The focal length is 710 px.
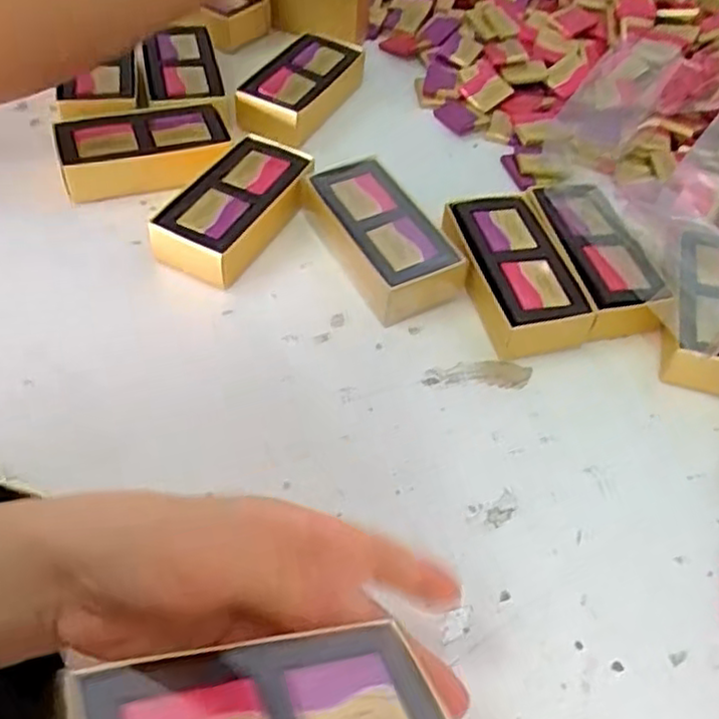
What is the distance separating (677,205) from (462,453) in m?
0.275

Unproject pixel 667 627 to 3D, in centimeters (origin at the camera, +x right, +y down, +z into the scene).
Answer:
(14.4, 12.6, 33.2)

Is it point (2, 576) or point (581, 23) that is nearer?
point (2, 576)

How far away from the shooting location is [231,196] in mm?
456

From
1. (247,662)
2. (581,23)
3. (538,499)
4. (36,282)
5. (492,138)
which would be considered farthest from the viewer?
(581,23)

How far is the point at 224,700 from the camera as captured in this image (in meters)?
0.205

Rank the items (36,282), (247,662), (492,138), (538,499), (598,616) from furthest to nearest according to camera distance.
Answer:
(492,138) → (36,282) → (538,499) → (598,616) → (247,662)

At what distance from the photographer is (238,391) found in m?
0.395

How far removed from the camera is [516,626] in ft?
1.070

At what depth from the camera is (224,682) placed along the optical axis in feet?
0.687

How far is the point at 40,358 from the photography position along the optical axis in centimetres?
39.7

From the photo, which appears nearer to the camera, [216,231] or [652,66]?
[216,231]

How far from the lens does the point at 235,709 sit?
20.4cm

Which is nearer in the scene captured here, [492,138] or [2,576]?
[2,576]

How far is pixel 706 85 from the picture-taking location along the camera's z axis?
0.591 metres

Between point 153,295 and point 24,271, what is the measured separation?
0.272 feet

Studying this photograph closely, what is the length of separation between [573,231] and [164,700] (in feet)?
1.207

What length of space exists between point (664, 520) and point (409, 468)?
5.28 inches

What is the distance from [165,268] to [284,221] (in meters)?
0.085

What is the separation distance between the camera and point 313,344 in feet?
1.387

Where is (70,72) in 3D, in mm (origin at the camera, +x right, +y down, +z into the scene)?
(-185, -184, 453)

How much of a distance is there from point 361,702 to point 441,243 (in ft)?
0.938

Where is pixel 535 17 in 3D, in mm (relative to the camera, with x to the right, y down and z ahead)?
(165, -320, 663)
